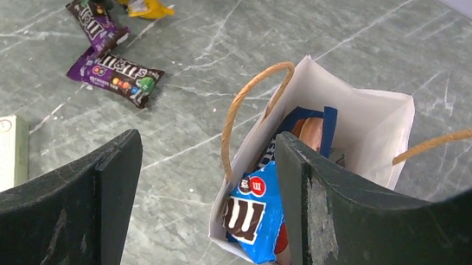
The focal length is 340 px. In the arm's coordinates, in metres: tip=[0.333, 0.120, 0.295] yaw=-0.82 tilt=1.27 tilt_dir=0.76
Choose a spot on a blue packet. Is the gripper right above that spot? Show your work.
Blue packet: at (253, 212)
Spot straight below the gripper: (224, 198)
Offset right in the picture ≈ 0.022 m
Offset up in the picture ≈ -0.028 m
Picture right, in the arm's axes = (cos(yaw), sin(yaw)) = (cos(-0.82), sin(-0.82)) = (0.682, -0.731)
Picture up, in the arm's axes = (-sin(yaw), cos(yaw)) = (0.731, 0.682)
Move = offset right × picture right + offset up × picture up = 0.022 × (0.682, -0.731) + (-0.028) × (0.731, 0.682) = (-0.005, -0.035) m
New position = tip + move = (0.333, 0.120) + (-0.005, -0.035) = (0.328, 0.085) m
Distance to move = √((-0.005)² + (-0.035)²) = 0.035 m
Lined up (within 0.02 m)? 0.035 ≥ 0.02, so no
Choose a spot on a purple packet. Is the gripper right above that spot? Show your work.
Purple packet: at (104, 34)
Spot straight below the gripper: (224, 198)
Offset right in the picture ≈ -0.165 m
Offset up in the picture ≈ 0.211 m
Picture right, in the arm's axes = (cos(yaw), sin(yaw)) = (cos(-0.82), sin(-0.82)) = (0.682, -0.731)
Picture up, in the arm's axes = (-sin(yaw), cos(yaw)) = (0.731, 0.682)
Move = offset right × picture right + offset up × picture up = -0.165 × (0.682, -0.731) + 0.211 × (0.731, 0.682) = (0.042, 0.265) m
New position = tip + move = (0.333, 0.120) + (0.042, 0.265) = (0.375, 0.385) m
Distance to move = √(0.042² + 0.265²) = 0.268 m
Lined up (within 0.02 m)? 0.268 ≥ 0.02, so no
